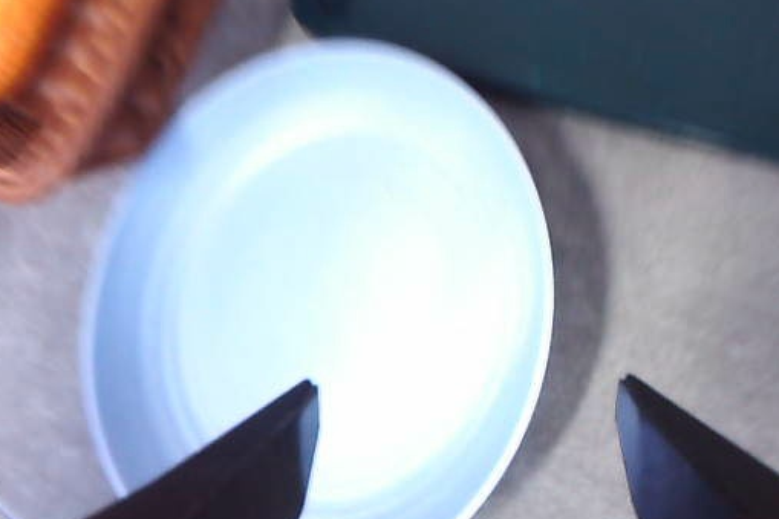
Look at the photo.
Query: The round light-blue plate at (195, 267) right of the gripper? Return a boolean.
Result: False
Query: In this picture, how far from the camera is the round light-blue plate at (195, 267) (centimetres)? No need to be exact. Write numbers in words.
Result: Thirty-one centimetres.
